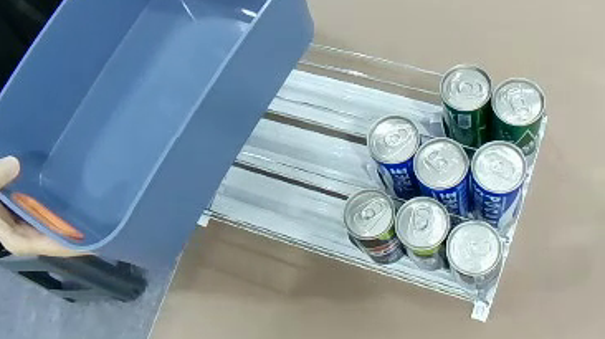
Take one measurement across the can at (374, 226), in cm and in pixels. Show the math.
Real size ≈ 4.4 cm
Edge pixels: (348, 232), (393, 223)
Size in the image = √((393 - 348)² + (232 - 223)²) = 46 px
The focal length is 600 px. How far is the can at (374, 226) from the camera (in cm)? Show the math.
Distance from the camera = focal length · real size / size in the image = 600 · 4.4 / 46 = 57.4 cm
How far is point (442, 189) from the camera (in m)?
0.544
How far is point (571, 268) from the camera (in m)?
0.645
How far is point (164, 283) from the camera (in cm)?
167.0
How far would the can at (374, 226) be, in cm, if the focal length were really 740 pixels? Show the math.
Distance from the camera = focal length · real size / size in the image = 740 · 4.4 / 46 = 70.8 cm
